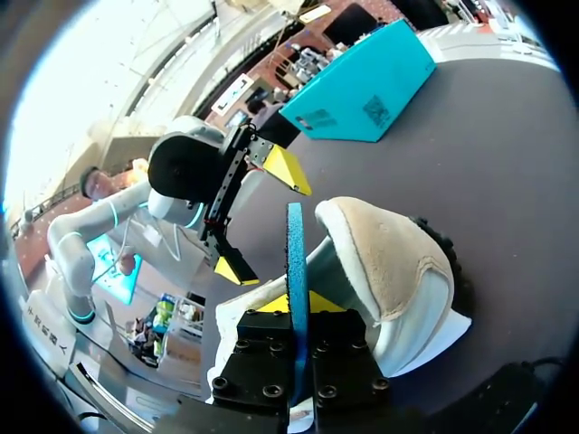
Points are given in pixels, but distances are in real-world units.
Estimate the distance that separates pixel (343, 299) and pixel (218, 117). It's about 7566 mm.
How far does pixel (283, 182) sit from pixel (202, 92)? It's about 7738 mm.
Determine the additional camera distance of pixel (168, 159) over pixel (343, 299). Estimated 24 mm.
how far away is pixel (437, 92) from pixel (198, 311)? roughly 2611 mm
